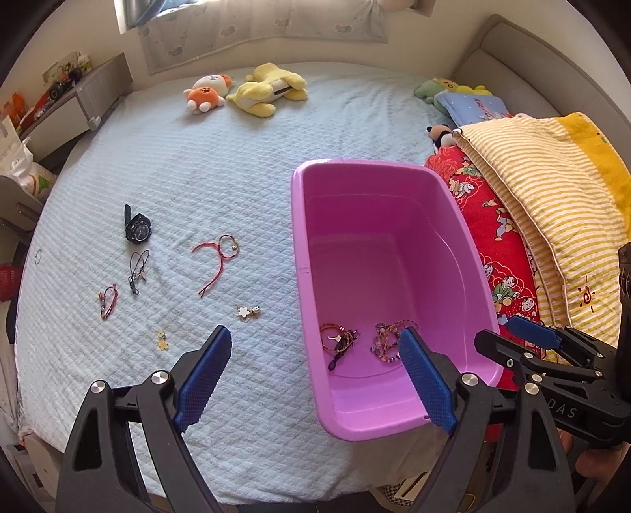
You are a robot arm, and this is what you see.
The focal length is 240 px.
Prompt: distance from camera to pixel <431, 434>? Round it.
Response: roughly 34 cm

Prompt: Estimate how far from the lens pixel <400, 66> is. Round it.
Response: roughly 89 cm

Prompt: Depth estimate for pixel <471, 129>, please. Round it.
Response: roughly 36 cm

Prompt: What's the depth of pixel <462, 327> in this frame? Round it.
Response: roughly 31 cm

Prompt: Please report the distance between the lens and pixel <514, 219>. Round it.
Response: roughly 29 cm

